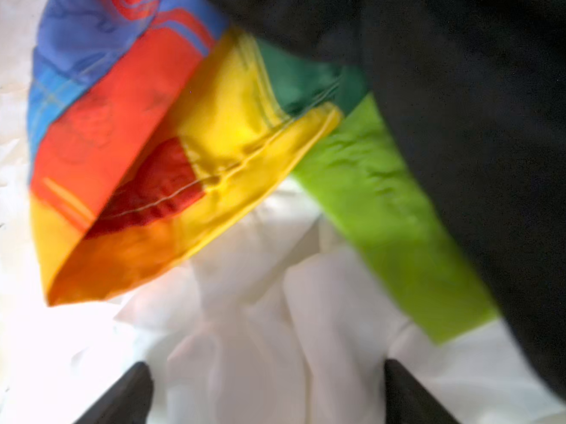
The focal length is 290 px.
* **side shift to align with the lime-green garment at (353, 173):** right: 27 millimetres
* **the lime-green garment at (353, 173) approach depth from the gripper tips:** 20 millimetres
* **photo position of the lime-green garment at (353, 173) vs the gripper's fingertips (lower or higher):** higher
